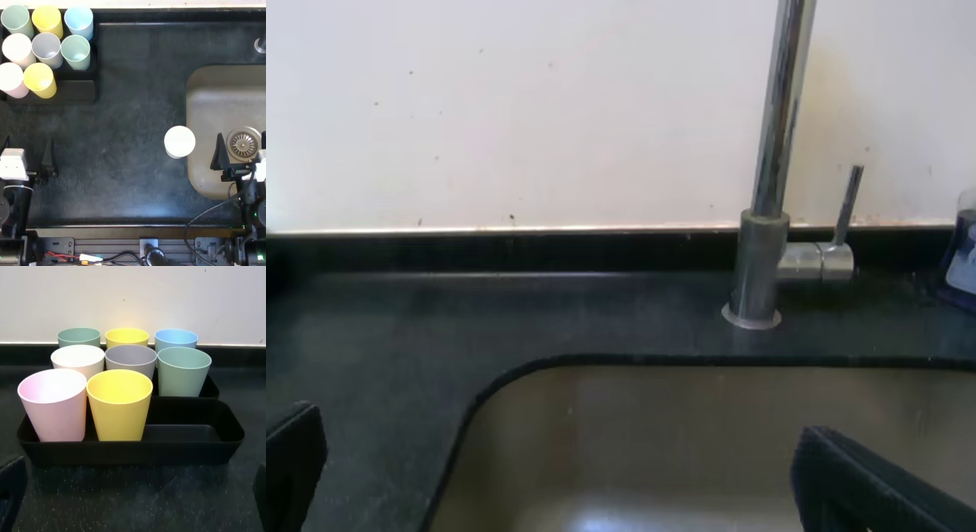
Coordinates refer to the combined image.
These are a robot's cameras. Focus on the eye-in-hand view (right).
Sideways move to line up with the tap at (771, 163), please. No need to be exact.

16 cm right.

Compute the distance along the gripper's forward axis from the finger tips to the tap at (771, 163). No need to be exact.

Approx. 31 cm.

